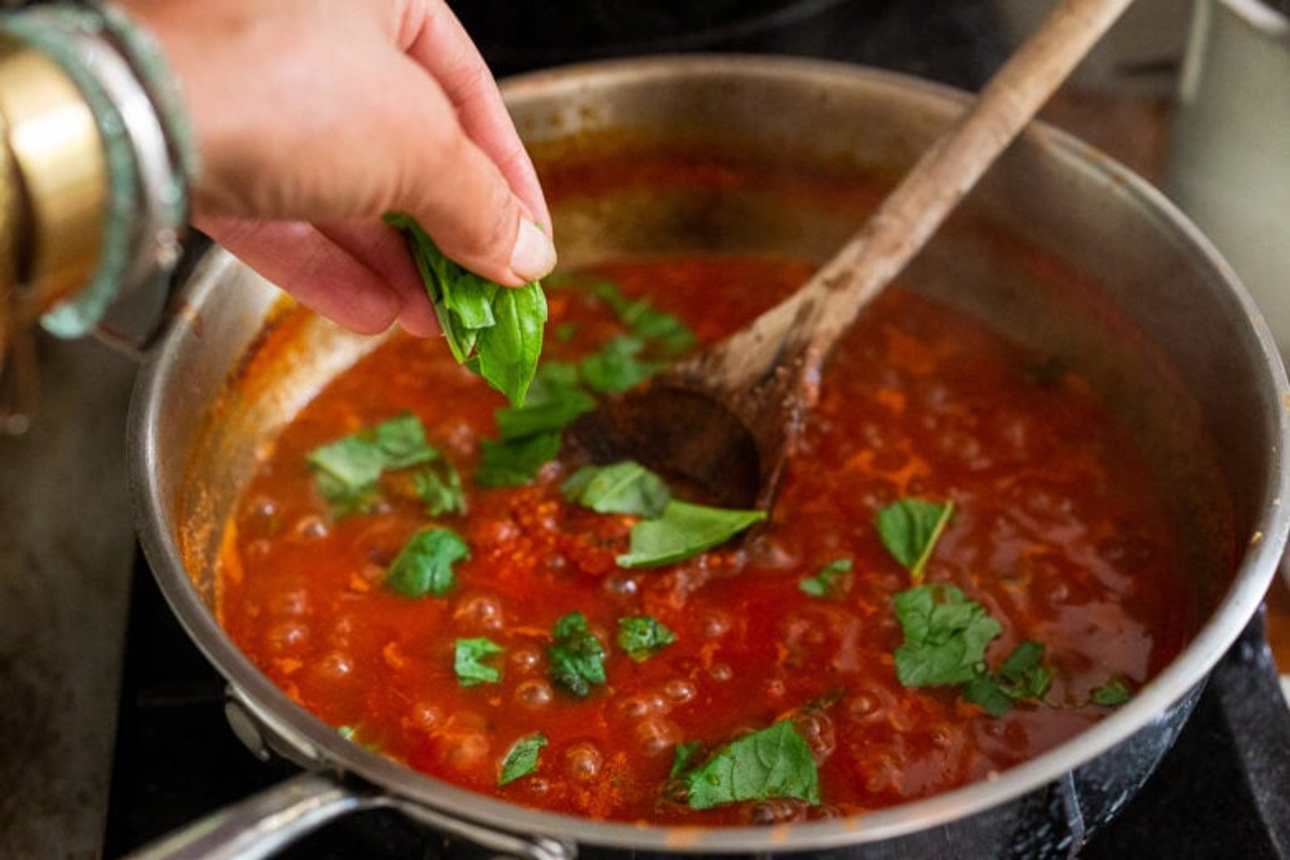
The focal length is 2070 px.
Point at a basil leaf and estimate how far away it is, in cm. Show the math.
Position in the image: (480, 315)
Endpoints: (392, 212), (531, 379)
Span in pixels = sqrt((531 - 392)**2 + (379 - 212)**2) = 217 px
Physical span ~ 4.7 cm
Distance from the camera = focal length * physical span / span in pixels = 2070 * 4.7 / 217 = 44.8 cm
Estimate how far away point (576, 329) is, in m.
0.57
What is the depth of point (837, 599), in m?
0.49
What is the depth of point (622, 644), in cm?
47.4
